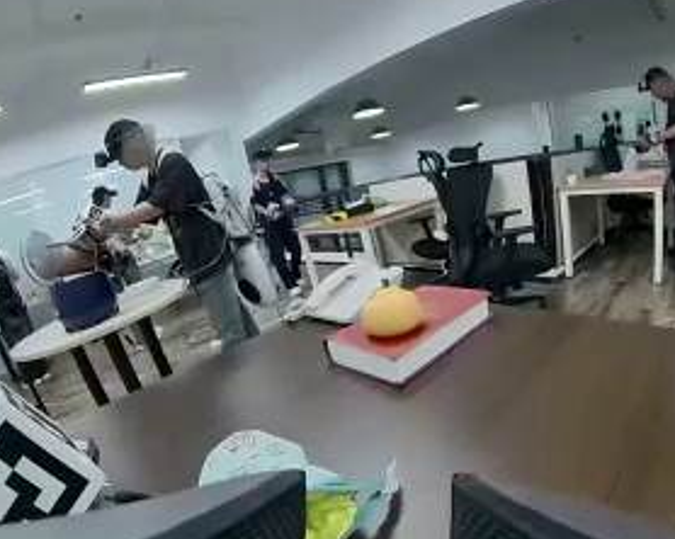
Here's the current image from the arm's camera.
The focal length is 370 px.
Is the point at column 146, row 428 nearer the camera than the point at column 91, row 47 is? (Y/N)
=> Y
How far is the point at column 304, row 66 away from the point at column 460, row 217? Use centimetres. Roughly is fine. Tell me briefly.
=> Roughly 297 cm in a straight line.
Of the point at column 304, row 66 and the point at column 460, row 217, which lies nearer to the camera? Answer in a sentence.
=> The point at column 460, row 217 sits closer.
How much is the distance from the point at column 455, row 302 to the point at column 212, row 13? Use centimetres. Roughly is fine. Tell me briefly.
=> ~481 cm
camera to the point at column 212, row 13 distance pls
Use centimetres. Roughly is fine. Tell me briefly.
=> Somewhere near 387 cm.
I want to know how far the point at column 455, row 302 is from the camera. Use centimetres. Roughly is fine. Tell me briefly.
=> Estimated at 64 cm.
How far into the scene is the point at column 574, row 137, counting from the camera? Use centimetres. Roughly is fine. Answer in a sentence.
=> The camera is 457 cm from the point at column 574, row 137.
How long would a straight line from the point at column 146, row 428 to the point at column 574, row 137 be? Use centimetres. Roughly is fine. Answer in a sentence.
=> My estimate is 592 cm.
